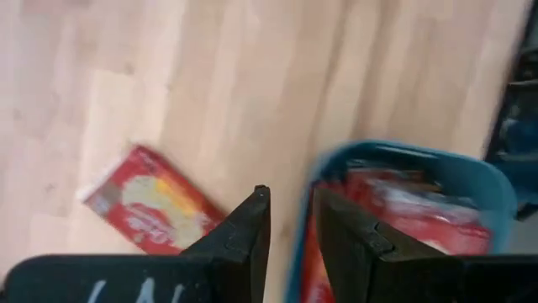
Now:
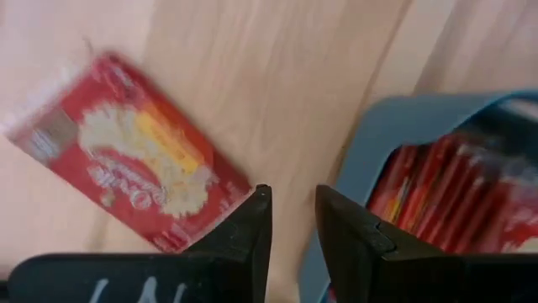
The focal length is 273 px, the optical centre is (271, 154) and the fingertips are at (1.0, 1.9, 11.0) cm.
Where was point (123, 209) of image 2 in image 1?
[148, 244]
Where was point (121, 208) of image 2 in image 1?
[146, 243]
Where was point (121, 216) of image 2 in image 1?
[146, 249]
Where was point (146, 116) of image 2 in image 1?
[162, 182]
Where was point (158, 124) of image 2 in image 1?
[169, 187]
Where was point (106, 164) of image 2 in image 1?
[137, 214]
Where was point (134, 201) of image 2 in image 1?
[155, 238]
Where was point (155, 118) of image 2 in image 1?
[167, 183]
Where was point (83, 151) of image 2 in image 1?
[124, 207]
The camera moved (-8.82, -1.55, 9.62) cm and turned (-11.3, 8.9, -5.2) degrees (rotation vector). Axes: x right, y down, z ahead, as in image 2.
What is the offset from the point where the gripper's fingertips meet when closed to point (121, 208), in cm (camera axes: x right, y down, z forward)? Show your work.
Match in image 1: (146, 243)
Lens distortion: small
Corrected for the turn = (146, 243) rotated by (11.3, -8.9, 5.2) degrees = (91, 178)
Shift in x = 91 - 121 = -30 px
Pixels from centre = 91 - 271 = -180 px
Depth = (focal length * move right - pixels from centre * move ahead) / shift = (273 * (-8.82) - (-180) * 9.62) / (-30) = (-2407.86 - (-1731.6)) / (-30) = -676.26 / (-30) = 22.5 cm
Right of the camera = (x - centre x) * depth / focal length = (121 - 271) * 22.5 / 273 = -12.4 cm
Down from the camera = (y - centre y) * depth / focal length = (208 - 154) * 22.5 / 273 = 4.5 cm
From the fingertips = (right, down, depth) - fingertips = (-12.4, 4.5, 22.5) - (1.0, 1.9, 11.0) = (-13.4, 2.6, 11.5) cm
Would the fingertips close on that exact spot? no
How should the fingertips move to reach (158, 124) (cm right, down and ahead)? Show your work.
Match in image 1: (169, 187)
Lens distortion: small
Corrected for the turn = (169, 187) rotated by (11.3, -8.9, 5.2) degrees = (117, 121)
Shift in x = 117 - 158 = -41 px
Pixels from centre = 117 - 271 = -154 px
Depth = (focal length * move right - pixels from centre * move ahead) / shift = (273 * (-8.82) - (-154) * 9.62) / (-41) = (-2407.86 - (-1481.48)) / (-41) = -926.38 / (-41) = 22.6 cm
Right of the camera = (x - centre x) * depth / focal length = (158 - 271) * 22.6 / 273 = -9.4 cm
Down from the camera = (y - centre y) * depth / focal length = (124 - 154) * 22.6 / 273 = -2.5 cm
From the fingertips = (right, down, depth) - fingertips = (-9.4, -2.5, 22.6) - (1.0, 1.9, 11.0) = (-10.4, -4.4, 11.6) cm
Would the fingertips close on that exact spot? no
